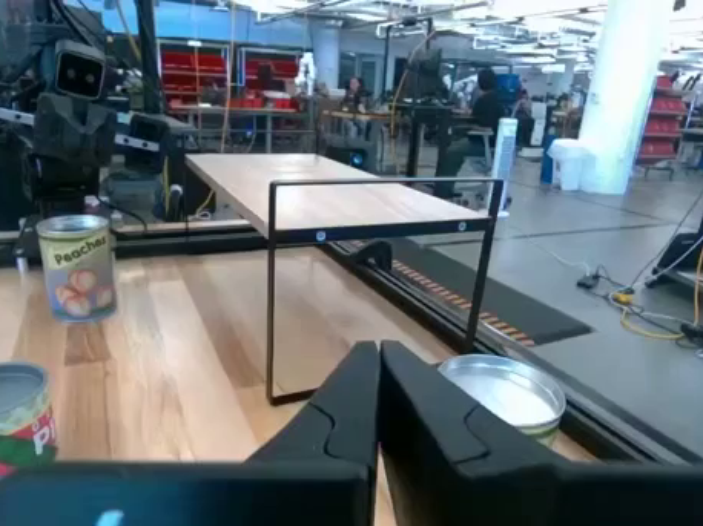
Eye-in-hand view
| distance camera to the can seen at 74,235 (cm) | 48 |
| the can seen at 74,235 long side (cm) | 11 |
